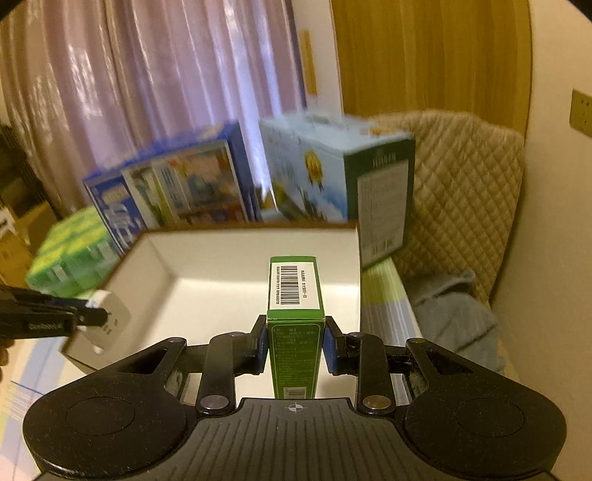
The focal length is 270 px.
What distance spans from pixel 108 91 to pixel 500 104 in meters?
1.633

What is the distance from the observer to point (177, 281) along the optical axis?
0.477 m

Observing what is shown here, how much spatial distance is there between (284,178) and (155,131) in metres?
1.109

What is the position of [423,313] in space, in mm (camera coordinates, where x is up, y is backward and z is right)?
(-125, -548, 278)

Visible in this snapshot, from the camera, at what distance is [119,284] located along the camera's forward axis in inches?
13.90

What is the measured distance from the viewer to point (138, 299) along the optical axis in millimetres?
395

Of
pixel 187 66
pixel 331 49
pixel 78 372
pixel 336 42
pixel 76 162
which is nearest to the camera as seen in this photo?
pixel 78 372

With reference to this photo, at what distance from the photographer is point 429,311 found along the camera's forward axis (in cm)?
54.3

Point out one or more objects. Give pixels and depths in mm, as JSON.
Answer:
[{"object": "quilted chair", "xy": [455, 192], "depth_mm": 521}, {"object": "narrow green carton", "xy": [294, 296], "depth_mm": 114}, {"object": "adapter", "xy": [109, 322], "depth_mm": 238}, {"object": "box", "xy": [237, 274], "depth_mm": 441}, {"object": "grey towel", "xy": [451, 322], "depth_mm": 516}]

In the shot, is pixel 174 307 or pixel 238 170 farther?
pixel 174 307

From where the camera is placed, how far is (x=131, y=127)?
112.0 centimetres

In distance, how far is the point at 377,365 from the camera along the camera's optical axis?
73mm

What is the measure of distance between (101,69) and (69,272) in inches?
47.74

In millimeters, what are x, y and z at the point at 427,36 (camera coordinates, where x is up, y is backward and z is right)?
(423, -362, 255)

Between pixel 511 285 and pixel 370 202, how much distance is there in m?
0.657

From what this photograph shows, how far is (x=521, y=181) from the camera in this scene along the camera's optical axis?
0.493 meters

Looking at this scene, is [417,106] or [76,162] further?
[76,162]

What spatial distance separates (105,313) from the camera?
0.751ft
